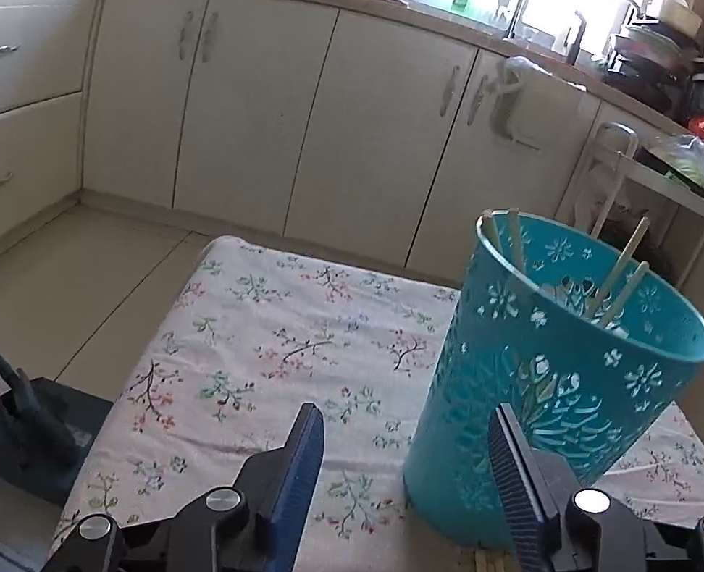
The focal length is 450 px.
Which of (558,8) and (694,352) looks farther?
(558,8)

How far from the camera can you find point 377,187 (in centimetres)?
123.0

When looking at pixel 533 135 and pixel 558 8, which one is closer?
pixel 533 135

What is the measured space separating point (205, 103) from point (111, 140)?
35.8cm

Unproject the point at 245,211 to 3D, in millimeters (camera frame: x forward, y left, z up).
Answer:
(1307, 323, 222)

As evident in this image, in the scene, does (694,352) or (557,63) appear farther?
(557,63)

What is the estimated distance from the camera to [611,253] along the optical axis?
237 mm

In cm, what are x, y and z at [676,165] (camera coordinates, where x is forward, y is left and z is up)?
(87.7, -80.1, 31.6)

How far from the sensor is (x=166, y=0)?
1.004 meters

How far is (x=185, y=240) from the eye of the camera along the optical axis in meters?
1.320

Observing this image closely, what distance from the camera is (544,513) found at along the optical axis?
0.072m

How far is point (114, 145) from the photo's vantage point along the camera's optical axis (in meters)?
1.226

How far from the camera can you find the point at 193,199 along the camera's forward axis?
1.302 m

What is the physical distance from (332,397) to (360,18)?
1.045m

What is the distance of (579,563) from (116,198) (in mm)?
1539

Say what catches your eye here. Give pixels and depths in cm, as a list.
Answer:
- teal perforated bin (558, 368): 15.1 cm
- floral tablecloth (261, 353): 32.3 cm
- white shelf rack (645, 179): 86.4 cm

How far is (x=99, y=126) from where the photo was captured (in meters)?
1.196
